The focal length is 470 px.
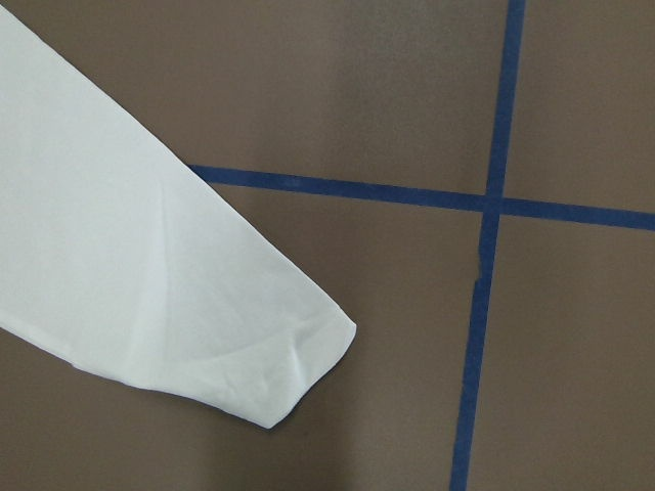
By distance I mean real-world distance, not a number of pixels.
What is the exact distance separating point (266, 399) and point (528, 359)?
0.156 meters

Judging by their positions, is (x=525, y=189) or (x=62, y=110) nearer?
(x=525, y=189)

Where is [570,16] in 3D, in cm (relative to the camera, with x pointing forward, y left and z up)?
(27.7, -14.2, 13.4)

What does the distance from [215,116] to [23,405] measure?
222 mm

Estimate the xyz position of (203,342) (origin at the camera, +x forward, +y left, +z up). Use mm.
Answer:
(289, 77, -60)

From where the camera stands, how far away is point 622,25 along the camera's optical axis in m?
0.275

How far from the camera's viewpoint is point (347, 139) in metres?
0.287

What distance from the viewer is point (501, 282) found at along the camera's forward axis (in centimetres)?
27.9

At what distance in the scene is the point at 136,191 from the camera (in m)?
0.297

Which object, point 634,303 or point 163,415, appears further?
point 163,415

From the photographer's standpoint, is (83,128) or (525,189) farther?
(83,128)

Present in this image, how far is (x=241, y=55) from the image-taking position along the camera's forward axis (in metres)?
0.293

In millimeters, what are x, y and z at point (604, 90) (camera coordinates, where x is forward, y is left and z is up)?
(275, -161, 90)

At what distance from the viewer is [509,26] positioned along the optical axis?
0.919 feet

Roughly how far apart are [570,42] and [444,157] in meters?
0.099

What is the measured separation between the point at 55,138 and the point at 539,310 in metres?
0.318

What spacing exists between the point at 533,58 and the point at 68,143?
0.291 metres

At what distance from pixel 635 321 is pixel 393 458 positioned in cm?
16.2

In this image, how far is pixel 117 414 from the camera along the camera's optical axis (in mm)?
298

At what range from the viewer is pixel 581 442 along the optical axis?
27.5 centimetres

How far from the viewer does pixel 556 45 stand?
0.911 ft
